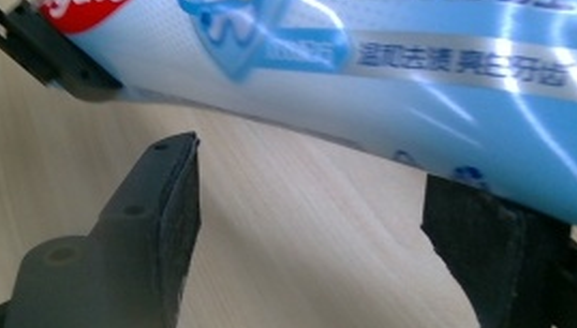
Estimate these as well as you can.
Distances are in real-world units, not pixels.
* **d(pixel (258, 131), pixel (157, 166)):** 13.9 cm
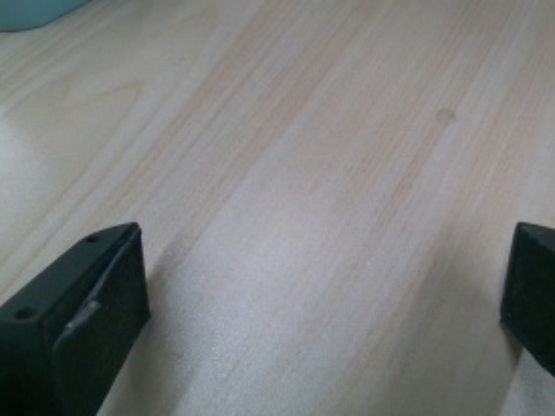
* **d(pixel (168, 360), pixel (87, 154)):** 6.3 cm
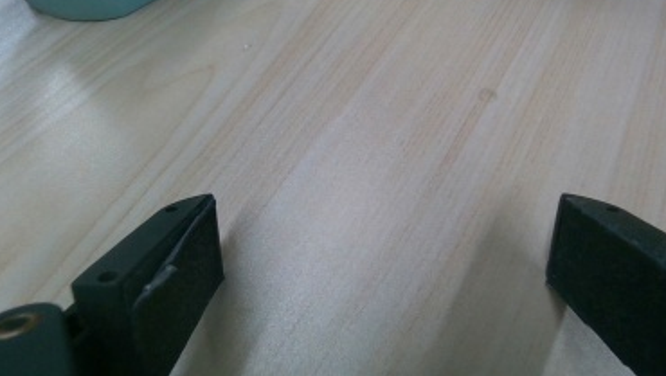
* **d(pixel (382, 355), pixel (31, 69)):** 14.9 cm
